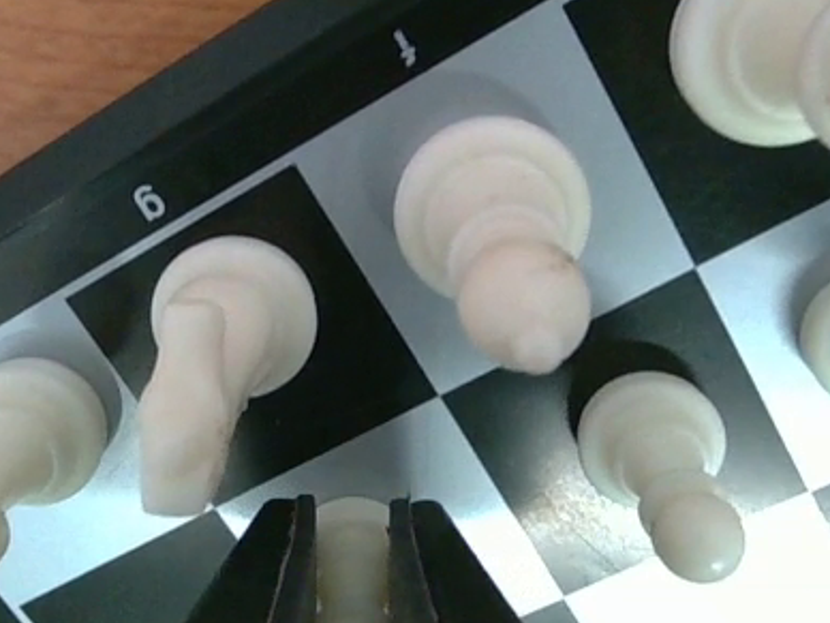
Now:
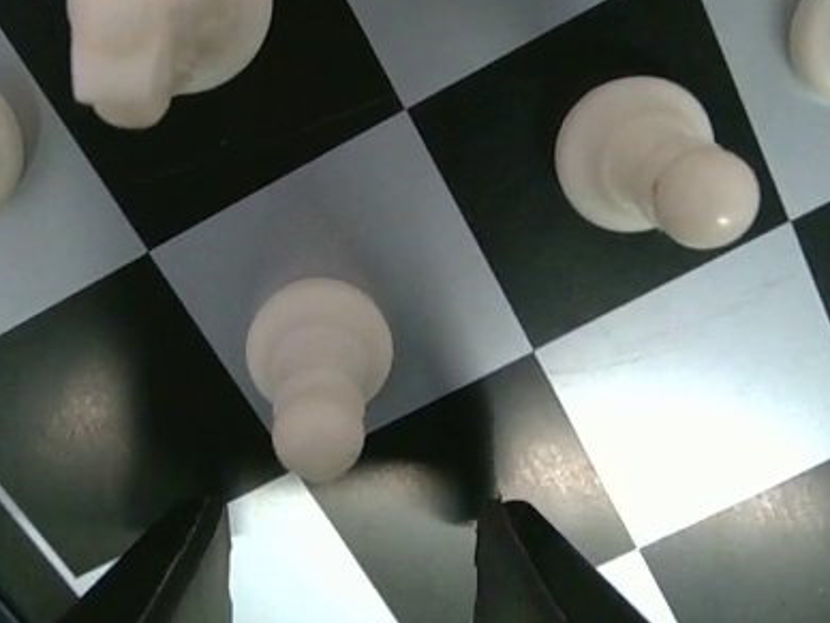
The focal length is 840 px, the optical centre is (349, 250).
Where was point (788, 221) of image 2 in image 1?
[807, 492]
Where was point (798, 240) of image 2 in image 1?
[819, 508]
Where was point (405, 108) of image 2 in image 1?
[438, 394]
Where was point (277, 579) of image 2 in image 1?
out of view
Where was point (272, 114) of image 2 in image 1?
[320, 400]
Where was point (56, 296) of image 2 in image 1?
[136, 542]
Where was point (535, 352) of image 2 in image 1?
[565, 598]
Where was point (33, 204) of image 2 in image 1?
[115, 469]
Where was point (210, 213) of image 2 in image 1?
[267, 479]
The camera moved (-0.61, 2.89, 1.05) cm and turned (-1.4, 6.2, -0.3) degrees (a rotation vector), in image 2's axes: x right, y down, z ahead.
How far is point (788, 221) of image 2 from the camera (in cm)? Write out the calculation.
Match in image 1: (807, 492)
Lens distortion: small
Corrected for the turn = (807, 492) rotated by (1.4, -6.2, 0.3) degrees = (692, 460)
Disparity in y = 460 - 221 = 239 px
Pixels from centre = 460 - 250 = 210 px
Depth = (focal length × move down - pixels from centre × move ahead) / disparity = (840 × 2.89 - 210 × 1.05) / 239 = (2427.6 - 220.5) / 239 = 2207.1 / 239 = 9.2 cm
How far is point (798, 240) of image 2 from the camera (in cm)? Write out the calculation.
Match in image 1: (819, 508)
Lens distortion: small
Corrected for the turn = (819, 508) rotated by (1.4, -6.2, 0.3) degrees = (702, 475)
Disparity in y = 475 - 240 = 235 px
Pixels from centre = 475 - 250 = 225 px
Depth = (focal length × move down - pixels from centre × move ahead) / disparity = (840 × 2.89 - 225 × 1.05) / 235 = (2427.6 - 236.25) / 235 = 2191.35 / 235 = 9.3 cm
